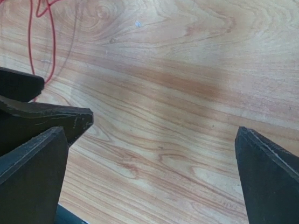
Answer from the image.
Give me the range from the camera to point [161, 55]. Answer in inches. 9.2 inches or so.
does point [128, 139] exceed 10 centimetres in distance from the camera Yes
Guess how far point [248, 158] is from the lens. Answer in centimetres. It's 13.0 centimetres away.
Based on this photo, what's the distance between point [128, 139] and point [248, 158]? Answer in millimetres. About 133 millimetres apart.
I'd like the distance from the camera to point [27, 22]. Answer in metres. I'd say 0.332 metres.
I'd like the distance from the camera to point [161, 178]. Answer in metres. I'd estimate 0.235 metres.
